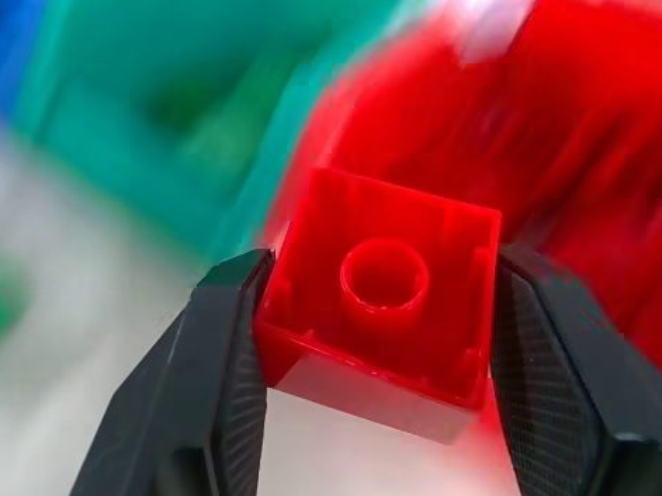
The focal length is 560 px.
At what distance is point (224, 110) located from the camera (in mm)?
248

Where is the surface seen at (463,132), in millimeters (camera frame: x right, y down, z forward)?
(50, -44, 206)

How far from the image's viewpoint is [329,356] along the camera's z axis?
3.06 inches

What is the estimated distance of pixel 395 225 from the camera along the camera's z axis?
91mm

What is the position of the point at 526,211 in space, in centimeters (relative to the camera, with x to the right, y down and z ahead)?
(6.5, -1.2, 18.3)

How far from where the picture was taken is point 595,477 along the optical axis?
2.30 inches

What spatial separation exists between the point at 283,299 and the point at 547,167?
146 mm

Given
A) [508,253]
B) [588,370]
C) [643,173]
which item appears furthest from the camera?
[643,173]

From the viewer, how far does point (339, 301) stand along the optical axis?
86 millimetres

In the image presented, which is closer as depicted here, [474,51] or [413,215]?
[413,215]

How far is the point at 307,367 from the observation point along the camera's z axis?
0.081 m

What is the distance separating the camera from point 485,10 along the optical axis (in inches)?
7.51

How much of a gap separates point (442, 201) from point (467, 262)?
10mm

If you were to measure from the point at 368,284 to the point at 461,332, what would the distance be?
1.7 centimetres

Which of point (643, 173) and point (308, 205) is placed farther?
point (643, 173)

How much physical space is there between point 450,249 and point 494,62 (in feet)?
0.468

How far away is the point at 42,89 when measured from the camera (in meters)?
0.193
